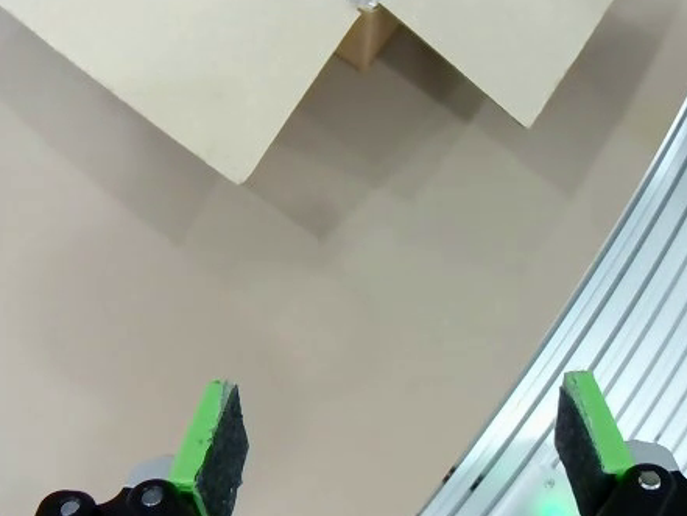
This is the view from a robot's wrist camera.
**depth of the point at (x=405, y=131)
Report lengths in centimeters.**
Maybe 40.5 centimeters.

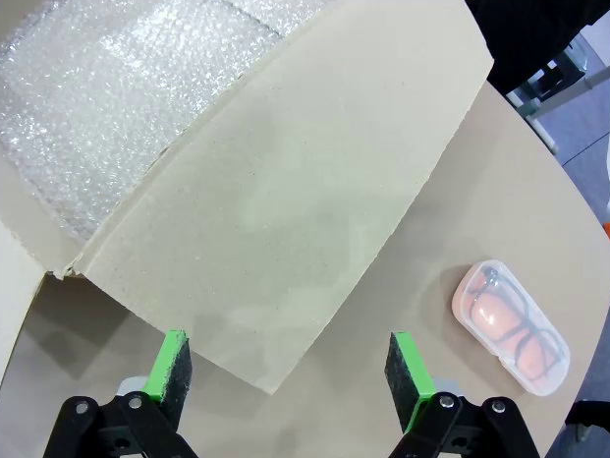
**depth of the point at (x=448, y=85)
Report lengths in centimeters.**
Maybe 22.3 centimeters.

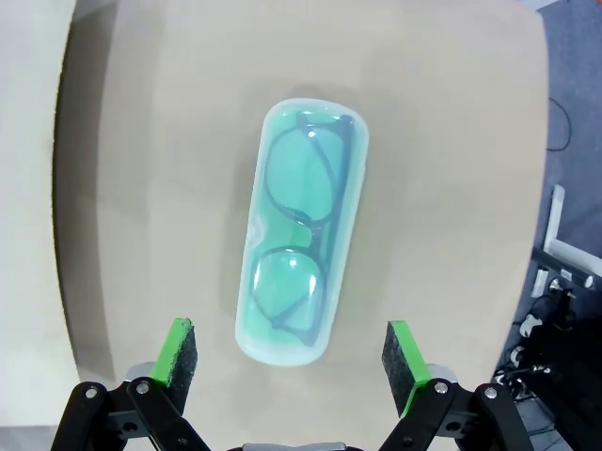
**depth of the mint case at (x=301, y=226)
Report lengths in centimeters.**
Maybe 22.1 centimeters.

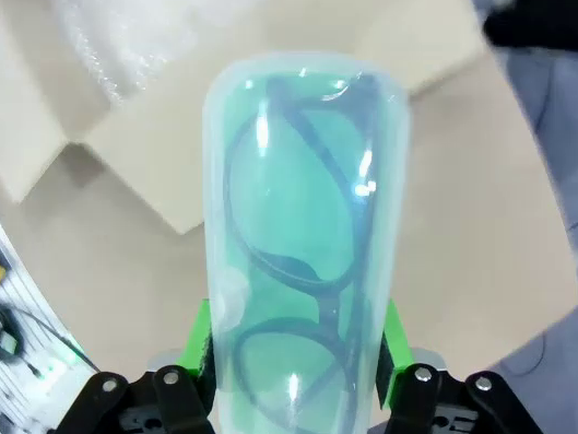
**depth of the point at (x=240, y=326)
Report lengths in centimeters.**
Maybe 12.3 centimeters.

